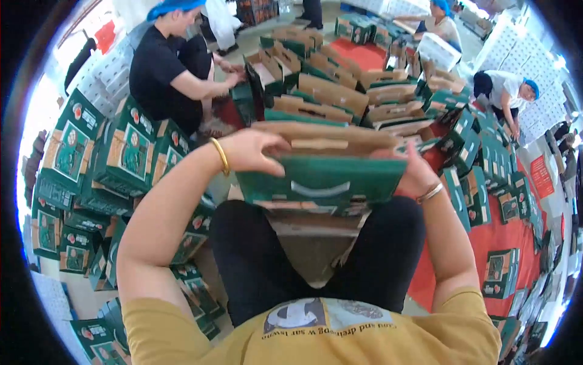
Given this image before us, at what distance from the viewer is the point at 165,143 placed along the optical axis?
23.04 inches

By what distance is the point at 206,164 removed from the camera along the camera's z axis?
9.64 inches

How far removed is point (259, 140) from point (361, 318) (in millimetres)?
310

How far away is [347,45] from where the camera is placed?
134.6 centimetres

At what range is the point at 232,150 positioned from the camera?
269 mm

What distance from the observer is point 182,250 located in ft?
1.752

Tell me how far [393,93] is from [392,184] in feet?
2.017

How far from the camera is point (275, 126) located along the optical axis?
0.316 metres

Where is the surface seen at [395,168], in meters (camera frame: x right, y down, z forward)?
(0.171, -0.032, 0.331)

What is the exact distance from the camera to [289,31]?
2.770 ft

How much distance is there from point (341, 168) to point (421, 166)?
6.13 inches

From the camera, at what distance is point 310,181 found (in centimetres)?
35.2

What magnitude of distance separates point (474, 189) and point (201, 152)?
1.162 meters

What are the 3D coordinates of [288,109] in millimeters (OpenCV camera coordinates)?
(-67, -299, 697)

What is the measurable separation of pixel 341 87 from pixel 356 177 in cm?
60.6

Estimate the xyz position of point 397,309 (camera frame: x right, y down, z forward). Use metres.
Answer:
(0.243, 0.326, 0.374)

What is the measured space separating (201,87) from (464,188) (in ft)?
4.461

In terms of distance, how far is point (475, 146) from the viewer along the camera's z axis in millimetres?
741
